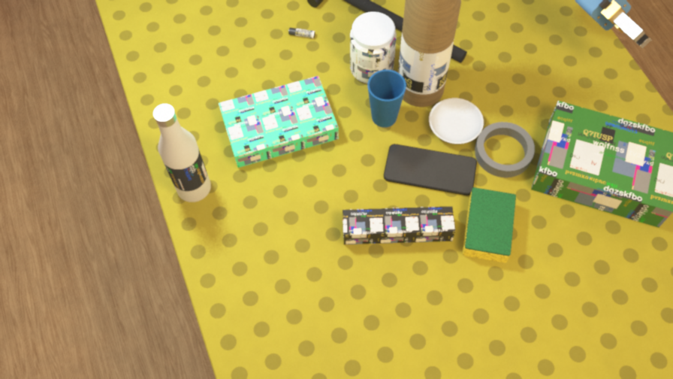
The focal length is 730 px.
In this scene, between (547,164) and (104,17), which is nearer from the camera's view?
(547,164)

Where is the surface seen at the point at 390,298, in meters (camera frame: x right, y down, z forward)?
(0.087, 0.175, 1.167)

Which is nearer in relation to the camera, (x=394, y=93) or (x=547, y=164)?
(x=547, y=164)

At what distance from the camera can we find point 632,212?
120.4 cm

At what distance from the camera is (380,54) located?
128.1 centimetres

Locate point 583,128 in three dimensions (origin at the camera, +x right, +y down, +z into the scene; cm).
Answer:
(42.1, -10.3, 123.7)

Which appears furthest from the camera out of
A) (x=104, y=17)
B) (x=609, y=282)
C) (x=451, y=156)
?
(x=104, y=17)

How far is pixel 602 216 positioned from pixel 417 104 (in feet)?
1.239

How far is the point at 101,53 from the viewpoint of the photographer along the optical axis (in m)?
2.251

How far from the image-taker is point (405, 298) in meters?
1.167

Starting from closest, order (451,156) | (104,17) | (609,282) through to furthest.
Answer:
(609,282) < (451,156) < (104,17)

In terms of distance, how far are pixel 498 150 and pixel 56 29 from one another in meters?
1.605

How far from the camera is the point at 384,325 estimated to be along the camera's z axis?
3.764ft

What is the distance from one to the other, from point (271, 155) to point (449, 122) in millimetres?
327

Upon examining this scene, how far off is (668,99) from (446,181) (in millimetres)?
1211

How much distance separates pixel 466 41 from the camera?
1.406 metres

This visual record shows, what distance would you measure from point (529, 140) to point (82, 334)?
1217 millimetres

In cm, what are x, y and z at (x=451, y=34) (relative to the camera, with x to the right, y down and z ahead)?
(18.6, -25.0, 117.9)

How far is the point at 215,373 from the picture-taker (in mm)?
1116

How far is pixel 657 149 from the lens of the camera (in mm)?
1217

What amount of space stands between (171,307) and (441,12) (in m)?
1.108

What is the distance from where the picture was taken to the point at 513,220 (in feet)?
3.904

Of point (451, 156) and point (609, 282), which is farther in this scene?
point (451, 156)
